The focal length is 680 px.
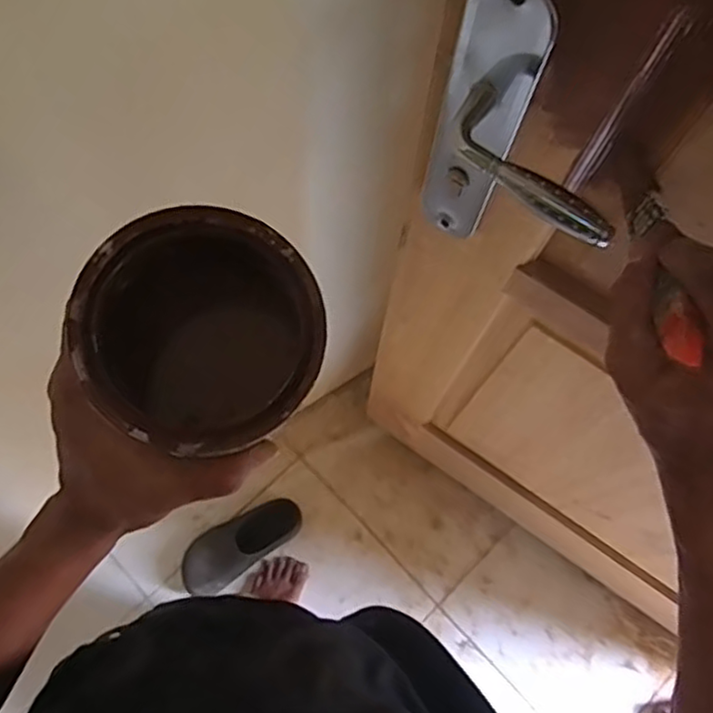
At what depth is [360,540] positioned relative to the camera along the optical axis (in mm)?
1317

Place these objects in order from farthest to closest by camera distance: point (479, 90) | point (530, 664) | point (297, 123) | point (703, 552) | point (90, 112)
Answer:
point (530, 664), point (297, 123), point (90, 112), point (479, 90), point (703, 552)

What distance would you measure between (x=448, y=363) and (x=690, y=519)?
20.20 inches

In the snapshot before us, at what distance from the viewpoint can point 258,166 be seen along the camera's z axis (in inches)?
23.57

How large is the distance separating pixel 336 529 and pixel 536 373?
2.408ft

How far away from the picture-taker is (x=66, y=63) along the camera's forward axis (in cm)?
45.0

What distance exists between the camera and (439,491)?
4.363 feet

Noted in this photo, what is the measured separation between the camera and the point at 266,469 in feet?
4.385

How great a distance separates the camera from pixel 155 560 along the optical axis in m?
1.297

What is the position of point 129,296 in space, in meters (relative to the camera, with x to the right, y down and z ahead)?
(-0.113, -0.030, 0.339)

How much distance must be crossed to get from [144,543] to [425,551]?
1.775 ft

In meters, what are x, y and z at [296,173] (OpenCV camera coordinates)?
(-0.055, -0.168, 0.620)

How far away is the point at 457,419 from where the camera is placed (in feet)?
3.326

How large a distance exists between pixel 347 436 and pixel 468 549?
1.048 ft

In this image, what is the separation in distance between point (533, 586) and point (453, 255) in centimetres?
92.5

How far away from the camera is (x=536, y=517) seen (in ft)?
4.336

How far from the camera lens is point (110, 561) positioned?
1305 millimetres

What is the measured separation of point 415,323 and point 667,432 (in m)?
0.467

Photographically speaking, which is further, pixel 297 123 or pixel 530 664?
pixel 530 664

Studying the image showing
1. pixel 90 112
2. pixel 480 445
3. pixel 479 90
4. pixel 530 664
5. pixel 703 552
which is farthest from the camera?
pixel 530 664

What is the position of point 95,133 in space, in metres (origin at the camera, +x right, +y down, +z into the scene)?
(-0.193, -0.166, 0.503)

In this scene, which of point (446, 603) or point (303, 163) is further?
point (446, 603)
